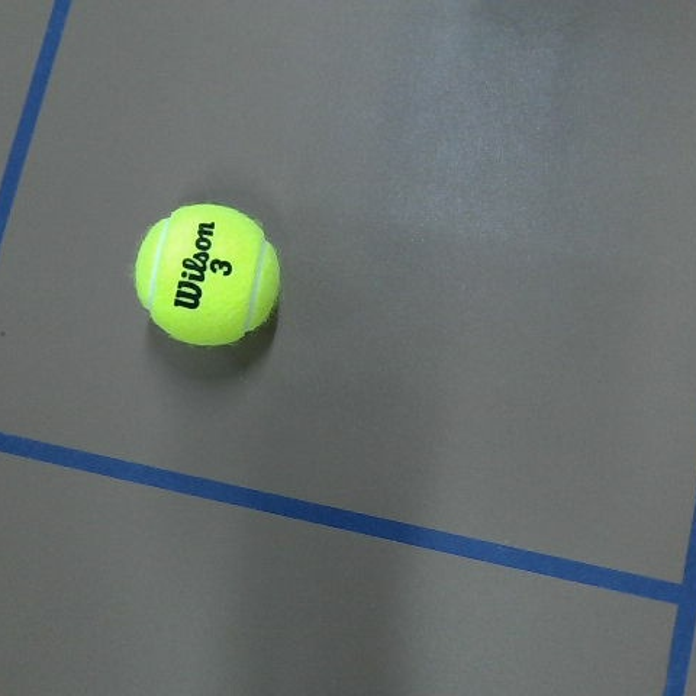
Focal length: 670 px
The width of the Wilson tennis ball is 0.067 m.
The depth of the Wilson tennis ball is 0.301 m.
